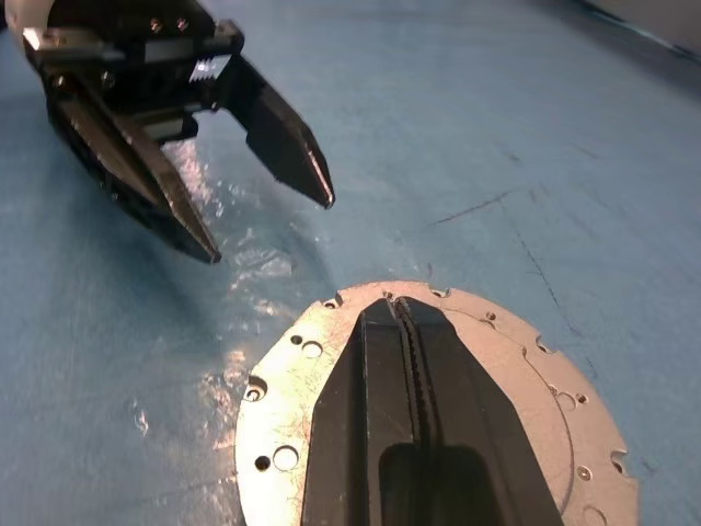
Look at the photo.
Question: In terms of distance to the camera, which is greater: the surface at 226,351 or the surface at 435,356? Answer in JSON.
Answer: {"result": "surface at 226,351"}

Question: what is distance of the surface at 501,162 to the camera
Use inches. Answer in JSON.
Answer: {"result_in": 11.6}

Question: From this vantage point, how far off is the surface at 94,228? Use inches. Answer in JSON.
Answer: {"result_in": 7.5}

